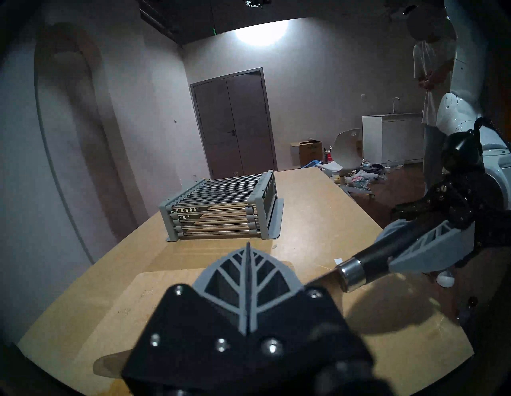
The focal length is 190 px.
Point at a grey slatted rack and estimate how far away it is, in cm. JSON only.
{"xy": [238, 206], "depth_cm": 36.7}
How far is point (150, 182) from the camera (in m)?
2.044
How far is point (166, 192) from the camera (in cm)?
231.2
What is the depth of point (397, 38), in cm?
316.1
